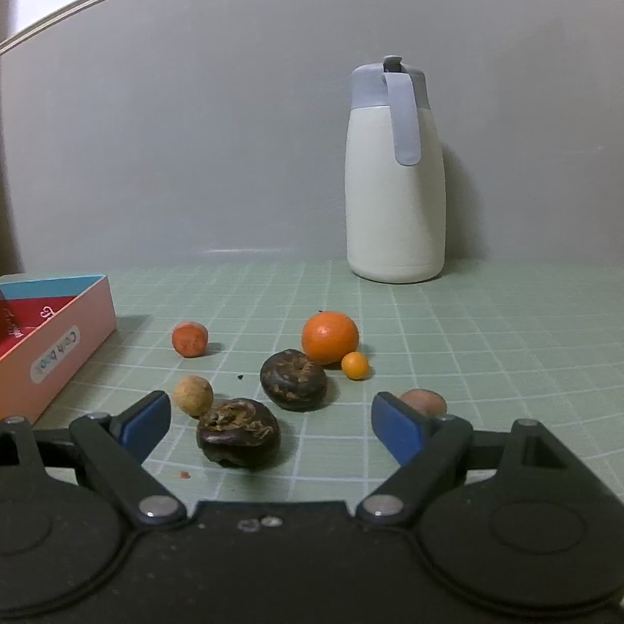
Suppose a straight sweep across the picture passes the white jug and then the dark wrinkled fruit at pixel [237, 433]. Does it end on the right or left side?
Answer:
left
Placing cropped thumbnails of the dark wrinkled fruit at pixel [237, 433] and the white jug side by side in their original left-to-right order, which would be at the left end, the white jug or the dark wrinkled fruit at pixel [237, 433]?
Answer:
the dark wrinkled fruit
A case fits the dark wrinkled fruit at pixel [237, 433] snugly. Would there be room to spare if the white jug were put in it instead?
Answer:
no
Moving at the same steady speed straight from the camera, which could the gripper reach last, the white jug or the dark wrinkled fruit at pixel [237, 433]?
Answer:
the white jug
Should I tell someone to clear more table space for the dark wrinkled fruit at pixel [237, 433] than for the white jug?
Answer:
no
